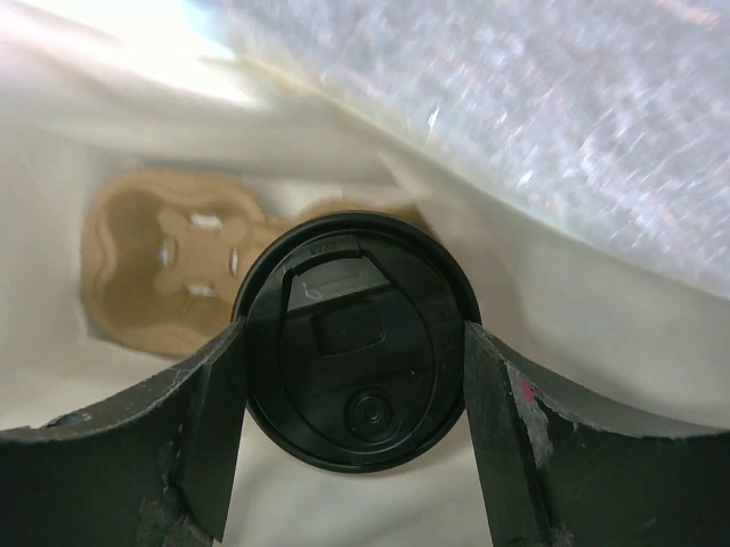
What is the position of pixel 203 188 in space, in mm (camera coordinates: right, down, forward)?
(-104, -56, 289)

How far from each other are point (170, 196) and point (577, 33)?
15.57 inches

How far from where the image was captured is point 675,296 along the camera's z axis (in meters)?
0.35

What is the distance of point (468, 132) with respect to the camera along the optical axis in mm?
374

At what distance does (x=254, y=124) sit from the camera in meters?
0.35

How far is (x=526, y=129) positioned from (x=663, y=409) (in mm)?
246

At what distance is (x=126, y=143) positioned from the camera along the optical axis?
33.7 cm

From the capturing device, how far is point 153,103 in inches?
13.73

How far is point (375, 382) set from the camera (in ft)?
0.47

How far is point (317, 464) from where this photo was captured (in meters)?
0.14

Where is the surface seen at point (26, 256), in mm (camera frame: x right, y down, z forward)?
(-233, -12, 306)

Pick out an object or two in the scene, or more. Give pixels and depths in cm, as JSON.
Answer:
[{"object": "tan pulp carrier", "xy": [148, 274], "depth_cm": 29.7}]

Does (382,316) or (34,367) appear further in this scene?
(34,367)

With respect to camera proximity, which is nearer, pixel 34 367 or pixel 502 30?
pixel 34 367

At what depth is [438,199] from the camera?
1.162 feet

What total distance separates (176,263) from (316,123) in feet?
0.52

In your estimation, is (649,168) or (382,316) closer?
(382,316)

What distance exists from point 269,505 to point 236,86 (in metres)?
0.31
